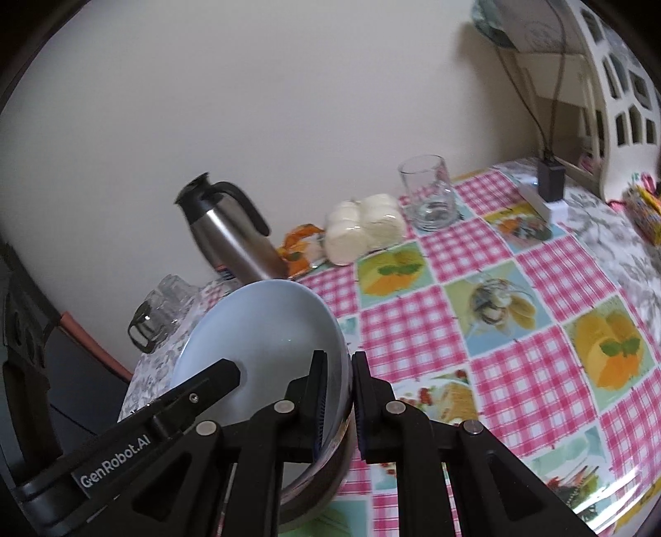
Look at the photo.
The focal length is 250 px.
What distance separates the spot at (155, 189) from the camera? In cm, please. Roughly is fine.
Answer:
53 cm
What distance is there between the spot at (448, 118) and the spot at (382, 481)? In cm, please. Roughly is fine.
Answer:
65 cm
From where this photo was taken, how far away is the spot at (157, 111)? In cm, please. Roughly is fine.
Answer:
39 cm
in the picture how much farther away the spot at (229, 147) is than the spot at (478, 218)
In cm, please. Roughly is fine.
Answer:
10 cm
